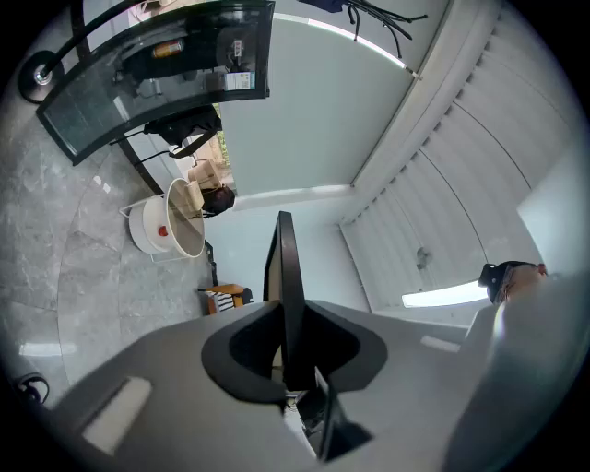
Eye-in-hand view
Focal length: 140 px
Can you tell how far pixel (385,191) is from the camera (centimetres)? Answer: Depth: 193.7 centimetres.
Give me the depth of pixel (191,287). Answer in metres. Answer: Approximately 1.457 metres.
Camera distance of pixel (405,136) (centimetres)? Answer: Roughly 115.4 centimetres.
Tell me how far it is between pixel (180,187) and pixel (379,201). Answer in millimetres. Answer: Around 2647 millimetres, point to point.
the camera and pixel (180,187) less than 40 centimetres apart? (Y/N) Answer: N
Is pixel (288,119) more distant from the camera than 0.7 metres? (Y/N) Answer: Y
